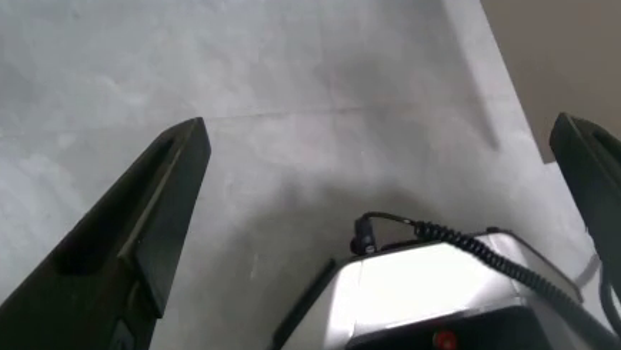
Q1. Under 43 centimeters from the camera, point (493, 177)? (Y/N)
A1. N

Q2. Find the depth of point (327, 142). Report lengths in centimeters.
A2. Maybe 81.8 centimeters.

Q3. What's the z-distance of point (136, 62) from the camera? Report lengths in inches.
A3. Roughly 30.7 inches.

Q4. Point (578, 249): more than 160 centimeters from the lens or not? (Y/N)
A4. N

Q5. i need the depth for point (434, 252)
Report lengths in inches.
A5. That's 22.5 inches.

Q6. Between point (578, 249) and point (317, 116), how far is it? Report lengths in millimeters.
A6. My estimate is 559 millimeters.

